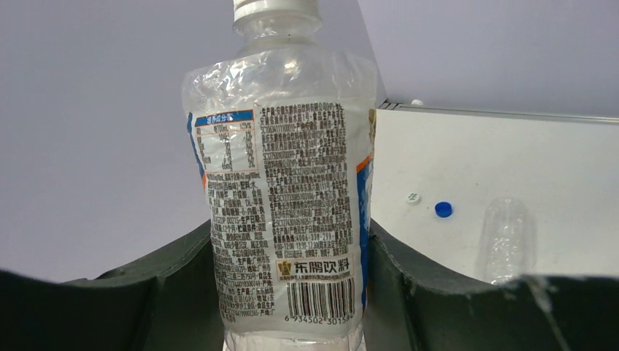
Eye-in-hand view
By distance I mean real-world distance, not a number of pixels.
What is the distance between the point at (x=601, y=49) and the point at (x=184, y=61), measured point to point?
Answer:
794 mm.
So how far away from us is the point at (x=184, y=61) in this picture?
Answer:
614 mm.
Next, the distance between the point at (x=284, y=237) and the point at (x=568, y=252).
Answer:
546 mm.
